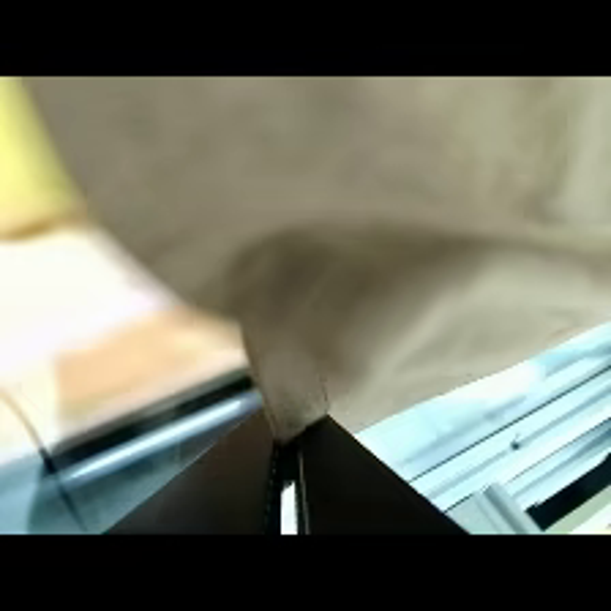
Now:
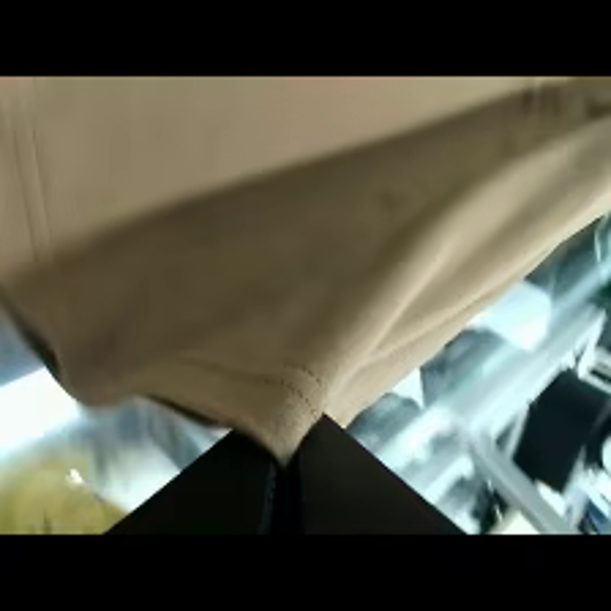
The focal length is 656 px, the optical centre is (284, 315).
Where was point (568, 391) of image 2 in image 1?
out of view
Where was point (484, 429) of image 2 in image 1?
out of view
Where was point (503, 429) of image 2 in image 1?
out of view
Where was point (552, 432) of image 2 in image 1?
out of view
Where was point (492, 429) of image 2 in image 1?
out of view
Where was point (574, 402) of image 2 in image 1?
out of view
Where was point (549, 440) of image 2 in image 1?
out of view
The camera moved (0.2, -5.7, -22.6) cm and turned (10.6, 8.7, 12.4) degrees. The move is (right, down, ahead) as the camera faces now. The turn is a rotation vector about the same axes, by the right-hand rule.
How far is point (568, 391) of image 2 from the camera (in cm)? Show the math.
Match in image 1: out of view, so can't triangulate
Depth ≈ 75.4 cm
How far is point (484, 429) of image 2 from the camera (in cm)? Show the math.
Match in image 1: out of view, so can't triangulate
Depth ≈ 68.5 cm
